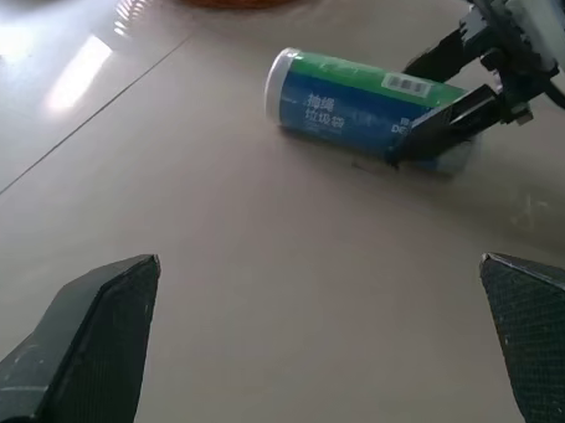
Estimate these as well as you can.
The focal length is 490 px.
Q: Is the can at 366,103 or is the point at 157,26 the farther one from the camera? Answer in JSON.
A: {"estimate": "point at 157,26"}
Q: From the point at 482,6, how far is the can at 366,103 (centimeters)? Answer in JSON.
A: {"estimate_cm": 8.7}
Q: Answer this for the image: the point at 109,174 closer to the camera than the point at 36,71? Answer in JSON.
A: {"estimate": true}
Q: From the camera's point of view, is the point at 139,264 more than 4.7 cm away? Answer in JSON.
A: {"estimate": true}
Q: Say how far the point at 553,87 is from the point at 109,174. (Unit: centimeters) Answer in JSON.
A: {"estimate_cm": 27.7}
Q: For this image, determine the depth of the point at 482,6. (Unit: centimeters) Answer in JSON.
A: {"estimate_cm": 26.4}
Q: Which would the camera see as farther away: the point at 553,87 or the point at 224,71? Answer in JSON.
A: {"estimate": "point at 224,71"}
